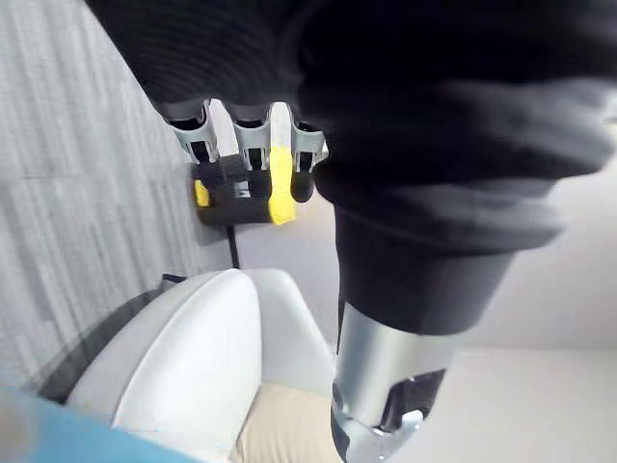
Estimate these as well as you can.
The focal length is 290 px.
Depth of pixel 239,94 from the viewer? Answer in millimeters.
69
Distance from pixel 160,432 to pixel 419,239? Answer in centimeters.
61.8
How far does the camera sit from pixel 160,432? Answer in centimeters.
49.9
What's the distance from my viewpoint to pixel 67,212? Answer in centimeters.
68.9
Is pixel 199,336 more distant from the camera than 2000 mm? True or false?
false
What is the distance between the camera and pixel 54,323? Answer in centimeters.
65.8
